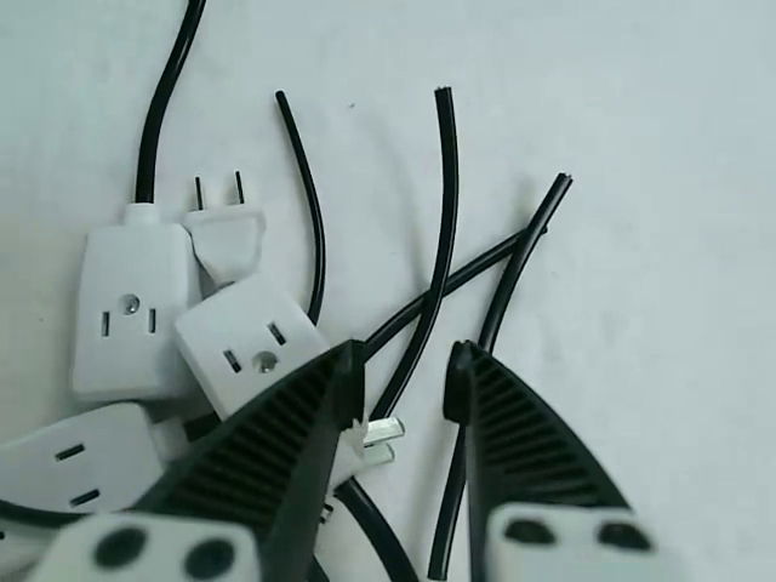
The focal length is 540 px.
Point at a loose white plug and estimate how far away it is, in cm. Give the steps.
Location: (228, 235)
Edge pixels: (192, 239), (260, 212)
Apparent size = sqrt((260 - 192)^2 + (239 - 212)^2) = 73 px
Physical size ≈ 2.2 cm
Distance = focal length * physical size / apparent size = 540 * 2.2 / 73 = 16.3 cm
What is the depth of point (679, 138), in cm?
20.6
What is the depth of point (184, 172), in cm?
18.4
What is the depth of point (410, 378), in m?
0.173
